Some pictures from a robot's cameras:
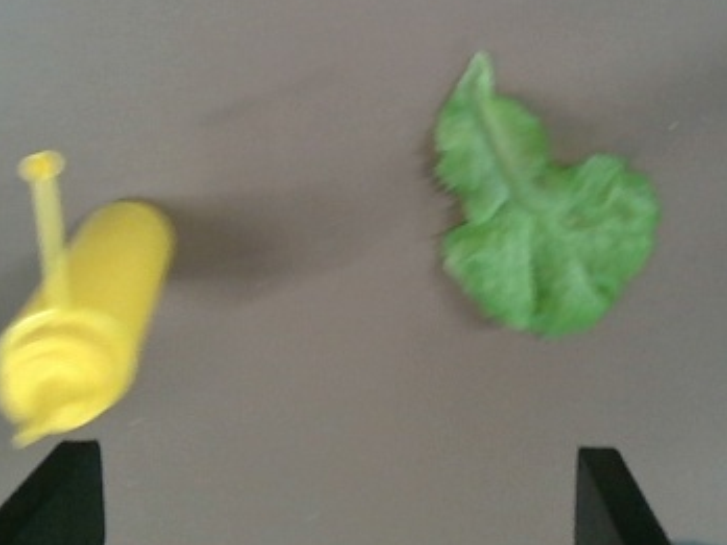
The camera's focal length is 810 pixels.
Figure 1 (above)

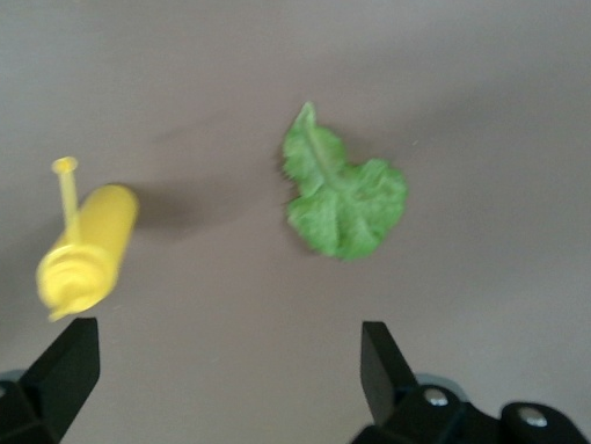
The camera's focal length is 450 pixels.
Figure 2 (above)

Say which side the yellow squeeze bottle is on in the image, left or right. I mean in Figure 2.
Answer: left
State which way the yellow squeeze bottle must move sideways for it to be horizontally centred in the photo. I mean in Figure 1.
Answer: right
